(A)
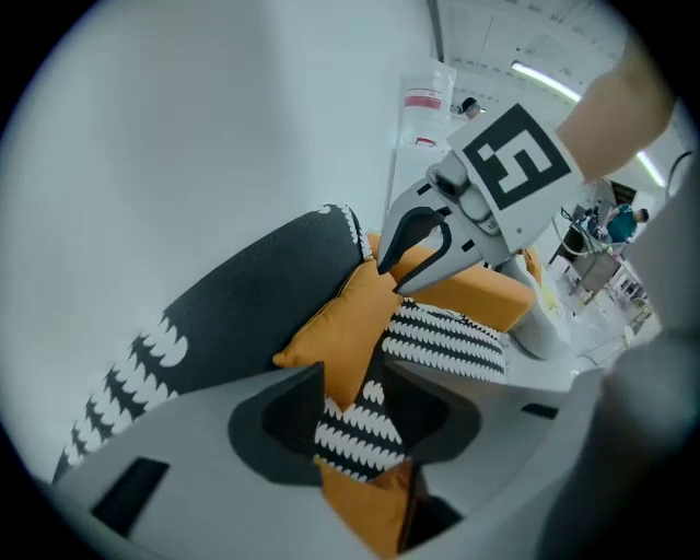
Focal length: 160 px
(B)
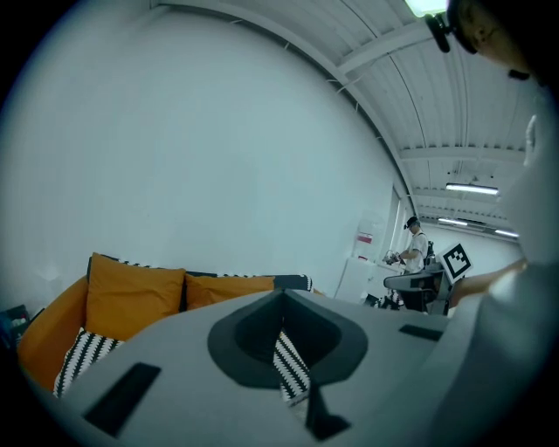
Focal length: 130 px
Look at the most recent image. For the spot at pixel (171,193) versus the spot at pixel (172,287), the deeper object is the spot at pixel (171,193).
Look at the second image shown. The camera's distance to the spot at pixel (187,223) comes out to 644 millimeters.
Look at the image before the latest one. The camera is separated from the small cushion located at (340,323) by 332 millimeters.
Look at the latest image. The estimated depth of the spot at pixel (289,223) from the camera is 984 millimeters.
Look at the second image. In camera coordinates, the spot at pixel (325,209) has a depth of 1163 millimeters.
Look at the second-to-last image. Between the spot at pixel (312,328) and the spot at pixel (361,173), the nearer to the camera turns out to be the spot at pixel (312,328).
